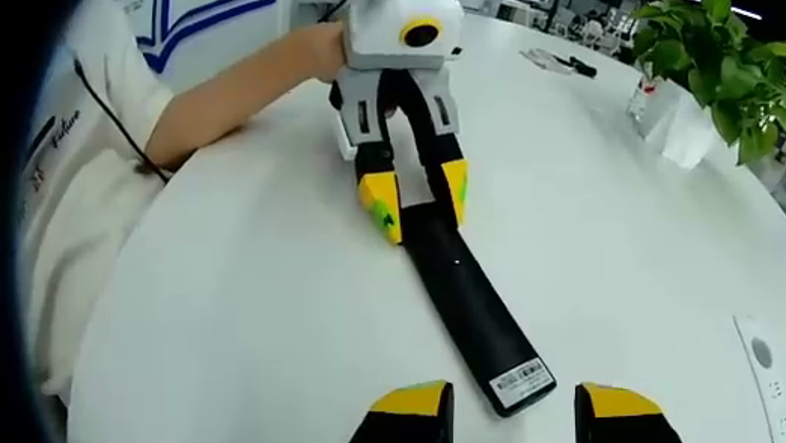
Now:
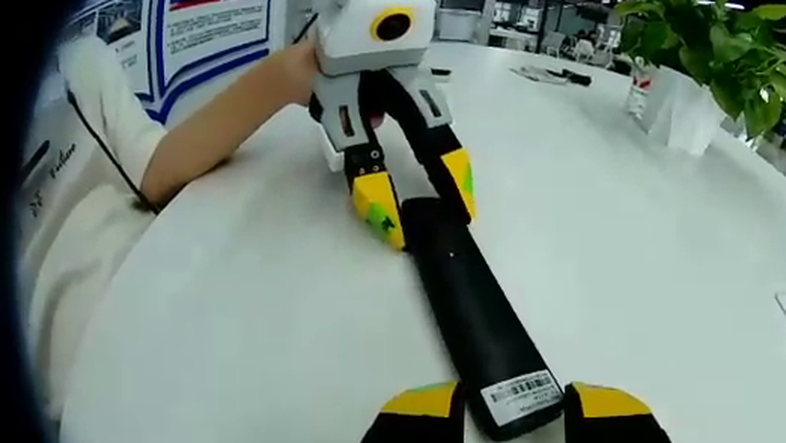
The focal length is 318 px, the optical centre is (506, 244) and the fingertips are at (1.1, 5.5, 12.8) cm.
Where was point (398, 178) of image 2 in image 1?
[402, 176]
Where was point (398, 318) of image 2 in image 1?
[397, 308]
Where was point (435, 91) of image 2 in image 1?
[448, 97]
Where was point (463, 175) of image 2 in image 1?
[458, 186]
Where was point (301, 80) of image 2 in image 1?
[323, 62]
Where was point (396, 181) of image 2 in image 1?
[401, 181]
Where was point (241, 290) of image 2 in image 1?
[254, 273]
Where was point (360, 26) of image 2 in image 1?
[391, 29]
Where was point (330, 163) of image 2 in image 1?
[342, 151]
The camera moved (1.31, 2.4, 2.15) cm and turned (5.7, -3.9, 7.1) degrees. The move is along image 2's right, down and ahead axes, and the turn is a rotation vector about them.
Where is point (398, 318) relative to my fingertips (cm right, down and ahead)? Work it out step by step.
In image 1: (397, 308)
Lens distortion: small
Corrected for the turn = (397, 308) rotated by (-5.7, 3.9, -7.1) degrees = (429, 352)
Disparity in y = 352 - 318 = 34 px
Pixels from centre = 352 - 244 = 108 px
Depth = (focal length × move down - pixels from centre × move ahead) / disparity = (318 × 2.4 - 108 × 2.15) / 34 = (763.2 - 232.2) / 34 = 531 / 34 = 15.6 cm
Right of the camera ≈ -5.6 cm
Down from the camera ≈ 3.9 cm
From the fingertips = (right, down, depth) - fingertips = (-5.6, 3.9, 15.6) - (1.1, 5.5, 12.8) = (-6.7, -1.6, 2.8) cm
Would closing now pinch that exact spot? no
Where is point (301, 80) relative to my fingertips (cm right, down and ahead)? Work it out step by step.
In image 1: (323, 62)
Lens distortion: too large to triangulate
Depth ≈ 18.3 cm
Right of the camera ≈ -15.8 cm
Down from the camera ≈ -12.7 cm
From the fingertips = (right, down, depth) - fingertips = (-15.8, -12.7, 18.3) - (1.1, 5.5, 12.8) = (-16.9, -18.2, 5.5) cm
Would closing now pinch that exact spot? no
